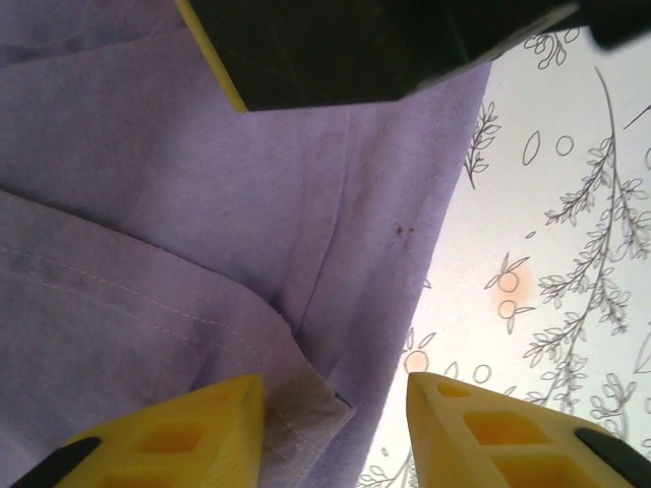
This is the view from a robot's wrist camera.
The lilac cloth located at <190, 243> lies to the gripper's left.
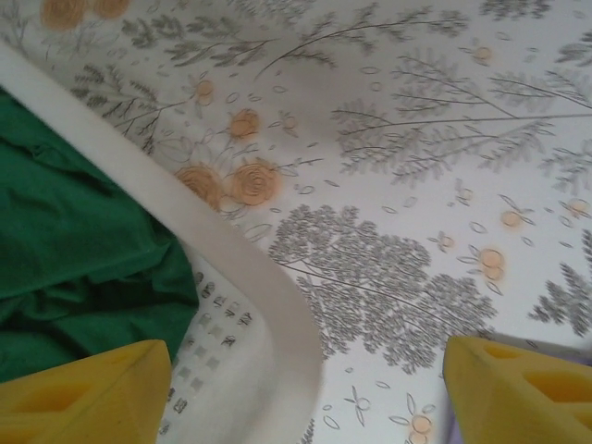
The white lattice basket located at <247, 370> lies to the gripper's left.
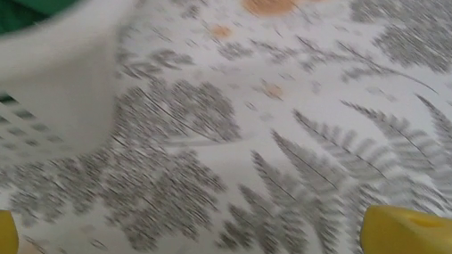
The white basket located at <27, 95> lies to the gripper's left.
